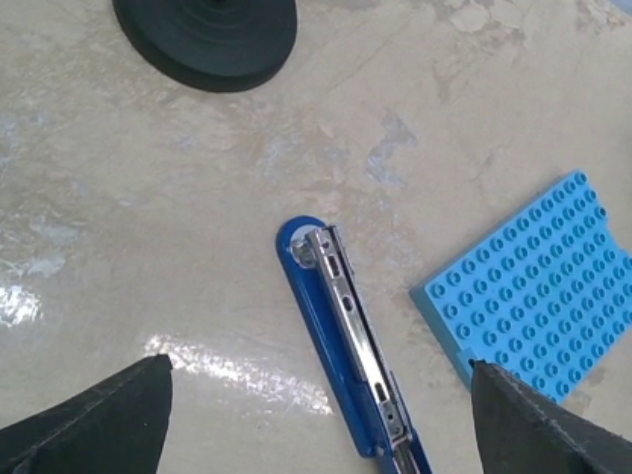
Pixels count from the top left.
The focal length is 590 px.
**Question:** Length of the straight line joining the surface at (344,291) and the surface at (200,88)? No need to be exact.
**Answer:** About 0.15 meters

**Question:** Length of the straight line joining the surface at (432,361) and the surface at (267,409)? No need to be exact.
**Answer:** About 0.12 meters

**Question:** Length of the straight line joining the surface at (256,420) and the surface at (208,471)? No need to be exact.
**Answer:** About 0.04 meters

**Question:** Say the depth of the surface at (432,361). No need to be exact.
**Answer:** About 0.39 meters

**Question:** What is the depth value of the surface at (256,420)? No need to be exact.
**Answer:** About 0.33 meters

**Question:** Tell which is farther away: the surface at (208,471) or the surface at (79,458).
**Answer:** The surface at (208,471)

